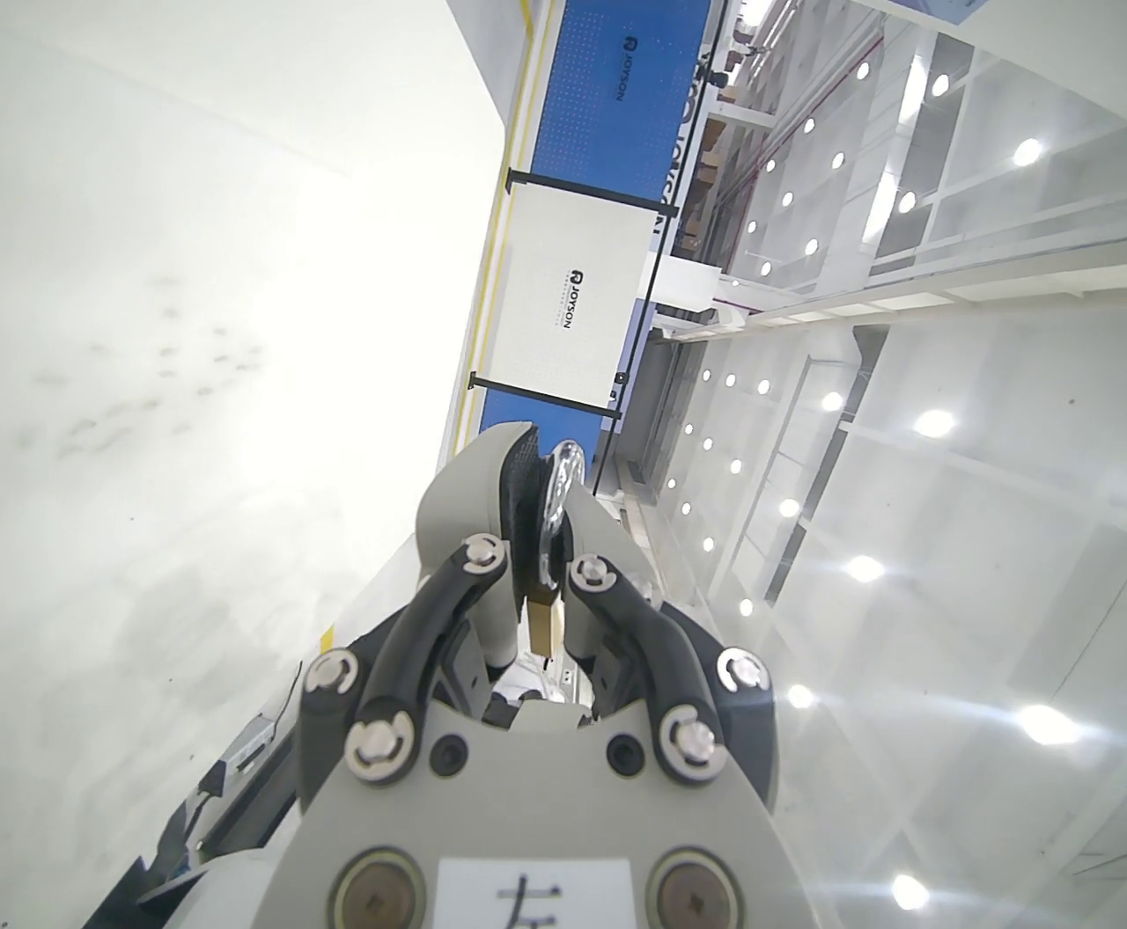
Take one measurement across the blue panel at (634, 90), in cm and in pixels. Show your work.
Real size ~ 97.2 cm
Edge pixels: (551, 70), (687, 103)
Size in the image = sqrt((687 - 551)**2 + (103 - 70)**2) = 140 px
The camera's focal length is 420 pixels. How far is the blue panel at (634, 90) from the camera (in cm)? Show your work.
Distance = focal length * real size / size in the image = 420 * 97.2 / 140 = 291.6 cm
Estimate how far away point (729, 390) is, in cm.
620.6
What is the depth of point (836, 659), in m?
3.84
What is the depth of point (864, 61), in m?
3.55
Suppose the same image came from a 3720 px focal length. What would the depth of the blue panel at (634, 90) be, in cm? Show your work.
Distance = focal length * real size / size in the image = 3720 * 97.2 / 140 = 2582.7 cm
